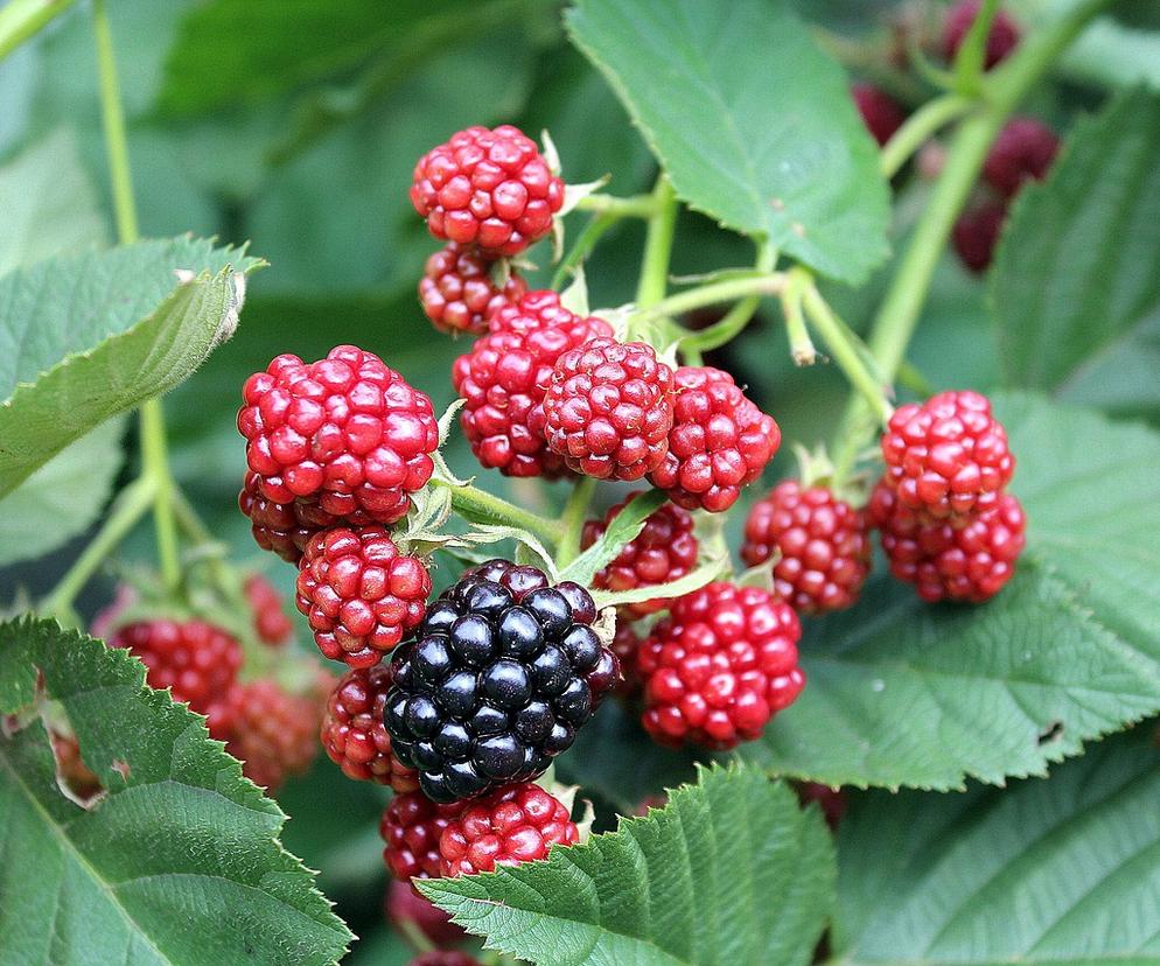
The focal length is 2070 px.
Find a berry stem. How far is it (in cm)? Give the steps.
Position in the image: (844, 348)
Edges: (794, 270), (888, 419)
Size in the image = sqrt((888 - 794)^2 + (419 - 270)^2) = 176 px
Actual size ≈ 1.9 cm
Depth = focal length * actual size / size in the image = 2070 * 1.9 / 176 = 22.3 cm
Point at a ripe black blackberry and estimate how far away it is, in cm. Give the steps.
Position in the image: (496, 681)
Edges: (419, 782), (573, 583)
Size in the image = sqrt((573 - 419)^2 + (782 - 583)^2) = 252 px
Actual size ≈ 2.2 cm
Depth = focal length * actual size / size in the image = 2070 * 2.2 / 252 = 18.1 cm
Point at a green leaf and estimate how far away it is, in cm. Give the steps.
Position in the image: (615, 537)
Edges: (573, 580), (661, 490)
Size in the image = sqrt((661 - 573)^2 + (580 - 490)^2) = 126 px
Actual size ≈ 1.1 cm
Depth = focal length * actual size / size in the image = 2070 * 1.1 / 126 = 18.1 cm
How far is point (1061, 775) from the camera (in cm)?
22.3
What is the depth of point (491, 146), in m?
0.198
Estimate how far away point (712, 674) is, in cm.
19.4
